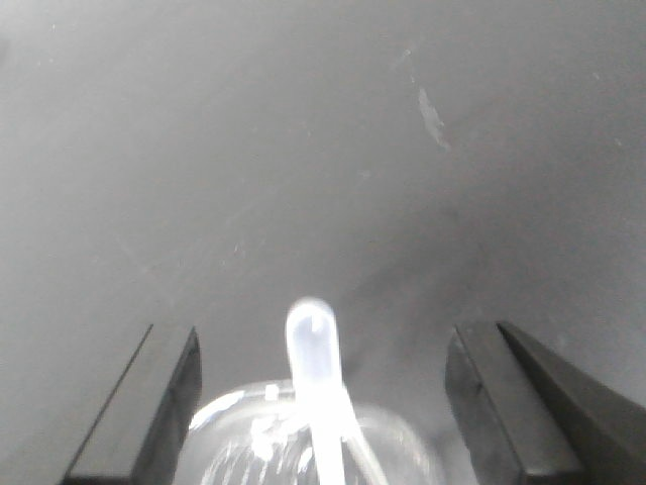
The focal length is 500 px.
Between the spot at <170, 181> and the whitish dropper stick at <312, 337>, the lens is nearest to the whitish dropper stick at <312, 337>.
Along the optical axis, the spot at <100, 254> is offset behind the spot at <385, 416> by three inches.
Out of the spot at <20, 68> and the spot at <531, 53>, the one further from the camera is the spot at <20, 68>.
